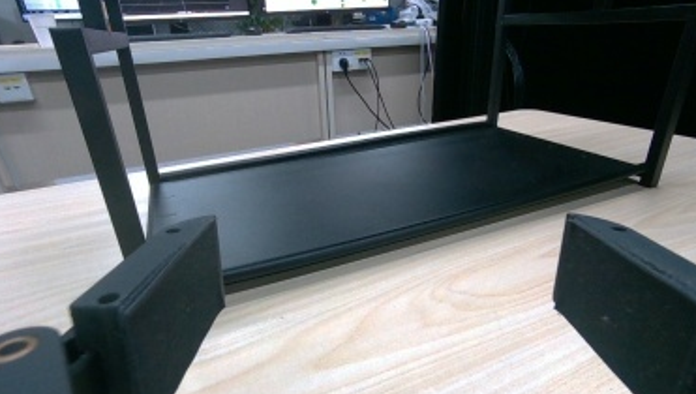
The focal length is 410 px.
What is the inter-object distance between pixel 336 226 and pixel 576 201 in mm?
250

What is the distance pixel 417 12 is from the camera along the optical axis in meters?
1.740

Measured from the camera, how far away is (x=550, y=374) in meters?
0.205

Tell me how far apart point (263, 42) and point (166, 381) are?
1453 mm

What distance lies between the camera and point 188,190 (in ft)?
1.425

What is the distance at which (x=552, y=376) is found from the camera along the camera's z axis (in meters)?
0.204

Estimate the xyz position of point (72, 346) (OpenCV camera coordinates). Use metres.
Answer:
(-0.042, 0.023, 0.062)

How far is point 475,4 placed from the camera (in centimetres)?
131.7

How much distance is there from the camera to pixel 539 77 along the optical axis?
49.38 inches

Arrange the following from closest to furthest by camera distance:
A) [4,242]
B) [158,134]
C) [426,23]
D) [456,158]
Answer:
[4,242] → [456,158] → [158,134] → [426,23]

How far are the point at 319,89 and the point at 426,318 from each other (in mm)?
1360

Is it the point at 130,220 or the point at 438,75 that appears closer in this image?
the point at 130,220

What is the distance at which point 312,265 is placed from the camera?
31.4 cm

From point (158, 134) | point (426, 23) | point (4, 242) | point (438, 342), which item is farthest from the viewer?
point (426, 23)

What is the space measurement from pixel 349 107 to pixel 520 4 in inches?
26.53

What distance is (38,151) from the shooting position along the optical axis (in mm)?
1237

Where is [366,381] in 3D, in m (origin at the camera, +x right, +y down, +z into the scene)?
(0.010, 0.095, 0.207)

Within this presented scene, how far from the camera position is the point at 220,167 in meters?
0.499

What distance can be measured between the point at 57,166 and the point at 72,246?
1139 millimetres

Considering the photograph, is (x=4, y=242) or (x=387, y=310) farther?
(x=4, y=242)

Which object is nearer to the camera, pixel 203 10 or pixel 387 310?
pixel 387 310

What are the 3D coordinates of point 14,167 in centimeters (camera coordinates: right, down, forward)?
(-99.7, -8.7, 123.0)

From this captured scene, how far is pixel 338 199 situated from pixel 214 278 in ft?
0.999
